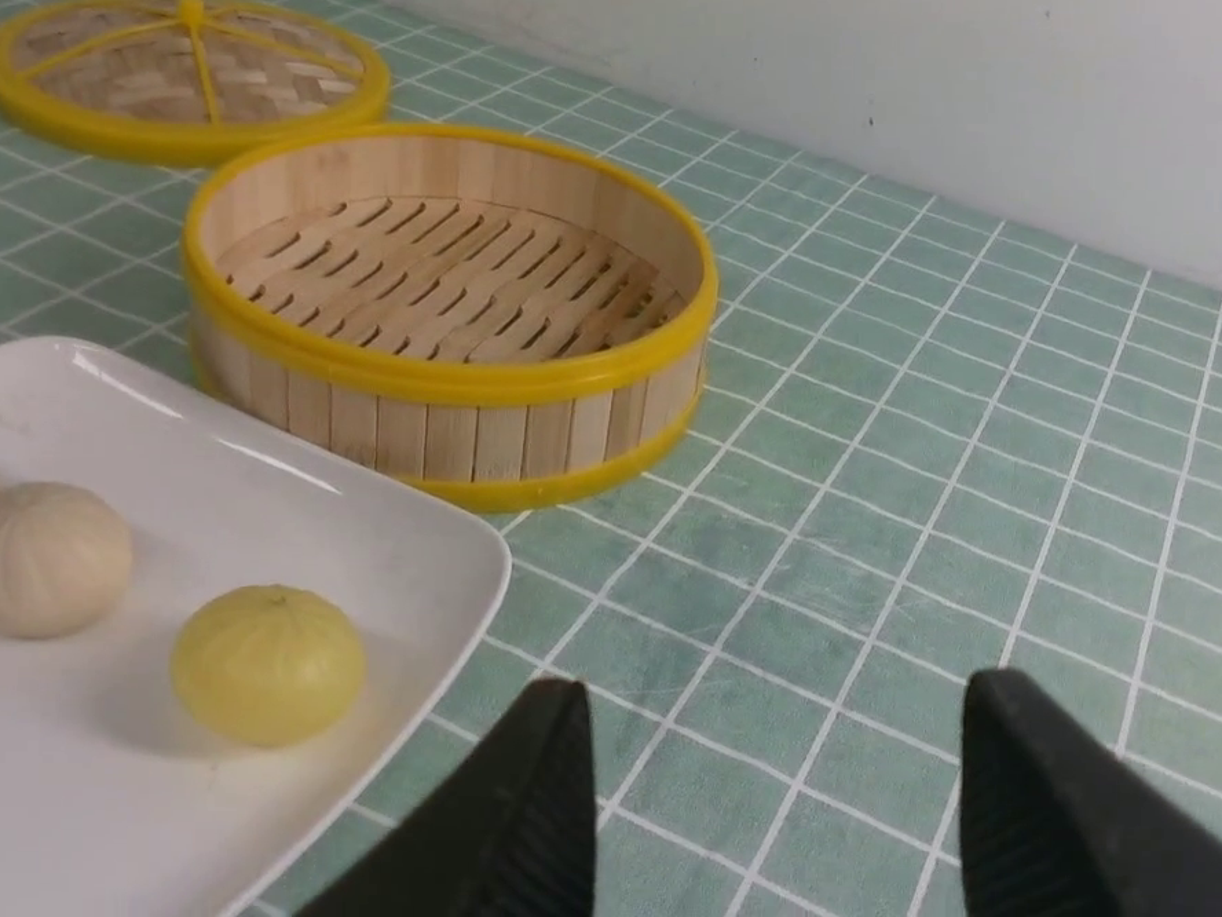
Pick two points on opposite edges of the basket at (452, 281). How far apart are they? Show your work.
Real size ≈ 22.7 cm
Opposite edges: (195, 198), (697, 399)
Size in the image = √((697 − 195)² + (399 − 198)²) = 541 px
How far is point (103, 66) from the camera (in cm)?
71.0
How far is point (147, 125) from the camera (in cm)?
67.8
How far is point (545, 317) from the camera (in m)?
0.575
